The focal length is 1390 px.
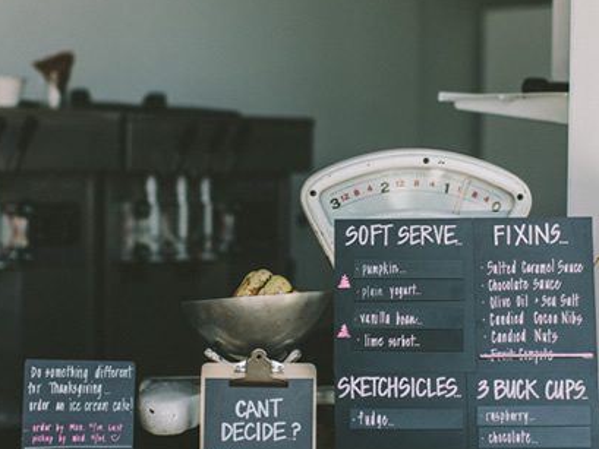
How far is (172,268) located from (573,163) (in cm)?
241

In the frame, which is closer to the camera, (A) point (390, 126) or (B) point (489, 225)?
(B) point (489, 225)

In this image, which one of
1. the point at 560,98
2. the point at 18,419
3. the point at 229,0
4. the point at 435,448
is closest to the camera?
the point at 435,448

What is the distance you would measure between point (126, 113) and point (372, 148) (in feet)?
7.13

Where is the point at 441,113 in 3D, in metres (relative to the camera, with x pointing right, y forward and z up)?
(0.68, 6.62, 0.53)

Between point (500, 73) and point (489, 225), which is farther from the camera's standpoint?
point (500, 73)

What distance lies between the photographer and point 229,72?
570 cm

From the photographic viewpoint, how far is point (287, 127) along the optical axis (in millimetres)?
4977

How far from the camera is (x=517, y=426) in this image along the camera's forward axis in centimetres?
205

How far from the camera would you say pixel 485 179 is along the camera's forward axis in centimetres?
224

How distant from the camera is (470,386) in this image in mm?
2069

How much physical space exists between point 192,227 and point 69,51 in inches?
34.2

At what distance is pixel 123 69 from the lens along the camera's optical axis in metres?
5.30

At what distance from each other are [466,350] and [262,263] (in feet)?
9.44

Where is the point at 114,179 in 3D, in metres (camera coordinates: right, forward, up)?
(-0.59, 4.44, 0.14)

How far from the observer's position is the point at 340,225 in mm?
2130

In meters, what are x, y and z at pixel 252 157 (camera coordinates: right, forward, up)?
(-0.16, 4.85, 0.24)

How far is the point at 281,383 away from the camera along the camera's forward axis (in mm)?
2098

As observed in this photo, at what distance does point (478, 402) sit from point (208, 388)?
404 mm

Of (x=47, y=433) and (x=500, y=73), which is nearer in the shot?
(x=47, y=433)

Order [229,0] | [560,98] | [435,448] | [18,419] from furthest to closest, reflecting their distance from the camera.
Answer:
[229,0], [18,419], [560,98], [435,448]

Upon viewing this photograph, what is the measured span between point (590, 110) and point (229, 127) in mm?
2523

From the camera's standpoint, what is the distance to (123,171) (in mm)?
4439
